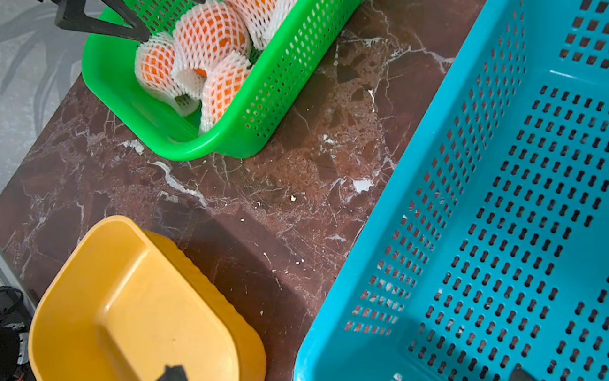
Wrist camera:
<question>Is it the case that pixel 248,41 is closer to the camera than pixel 454,223? (Y/N)</question>
<answer>N.</answer>
<question>Is it the case that pixel 114,154 is closer to the camera than pixel 499,328? (Y/N)</question>
<answer>N.</answer>
<question>Is it the case that pixel 366,16 is closer to the camera than pixel 140,178? (Y/N)</question>
<answer>Y.</answer>
<question>Along the viewing direction, how far away is pixel 314,211?</question>
<answer>Its depth is about 33.2 cm.</answer>
<question>Let me check the distance from pixel 314,211 to pixel 140,178.</question>
<answer>About 26.2 cm.</answer>
<question>How far would I have to move to get from pixel 248,41 to pixel 454,223 in a straight line?</question>
<answer>Around 30.3 cm.</answer>
<question>Using depth, how far is pixel 499,328 from pixel 114,154?</question>
<answer>About 51.8 cm, straight-line.</answer>
